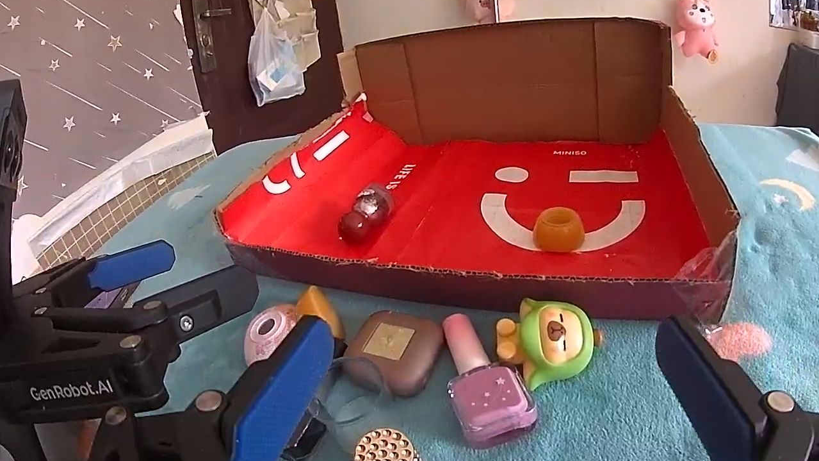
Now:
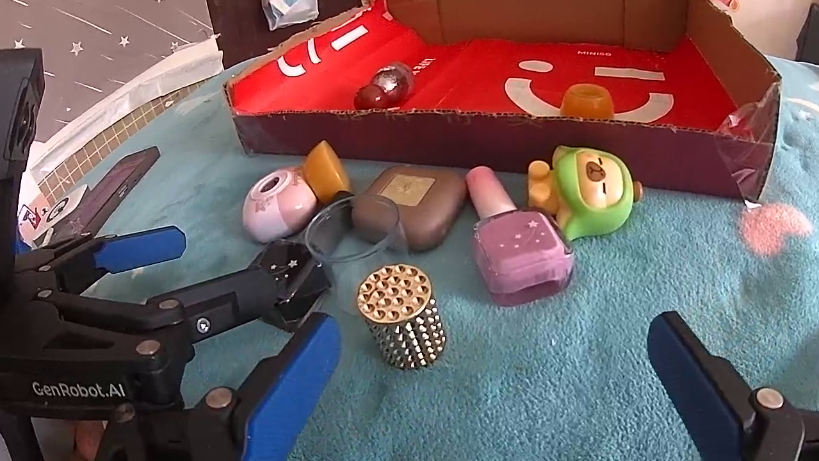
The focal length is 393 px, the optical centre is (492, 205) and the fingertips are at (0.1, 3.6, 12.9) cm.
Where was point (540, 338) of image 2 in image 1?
out of view
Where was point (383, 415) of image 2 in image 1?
out of view
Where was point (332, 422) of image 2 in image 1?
out of view
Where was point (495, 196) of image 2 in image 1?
[469, 348]
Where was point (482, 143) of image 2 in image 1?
[456, 291]
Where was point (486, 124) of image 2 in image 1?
[457, 279]
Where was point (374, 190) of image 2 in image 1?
[360, 340]
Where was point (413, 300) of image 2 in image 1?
out of view
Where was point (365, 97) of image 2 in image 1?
[347, 225]
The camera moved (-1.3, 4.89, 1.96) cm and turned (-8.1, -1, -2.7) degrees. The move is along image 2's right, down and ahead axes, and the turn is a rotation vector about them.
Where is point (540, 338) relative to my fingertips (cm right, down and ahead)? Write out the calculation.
Same point in image 1: out of view, so can't triangulate
Depth by eye ≈ 13.7 cm
Right of the camera ≈ 1.7 cm
Down from the camera ≈ 4.8 cm
Offset = (right, down, depth) − fingertips = (1.7, 4.8, 13.7) − (0.1, 3.6, 12.9) = (1.6, 1.2, 0.8) cm
Between the fingers? maybe
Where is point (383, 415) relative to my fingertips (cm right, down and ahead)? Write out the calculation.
Same point in image 1: out of view, so can't triangulate
Depth by eye ≈ 11.4 cm
Right of the camera ≈ -3.6 cm
Down from the camera ≈ 7.0 cm
Offset = (right, down, depth) − fingertips = (-3.6, 7.0, 11.4) − (0.1, 3.6, 12.9) = (-3.7, 3.4, -1.5) cm
Between the fingers? no
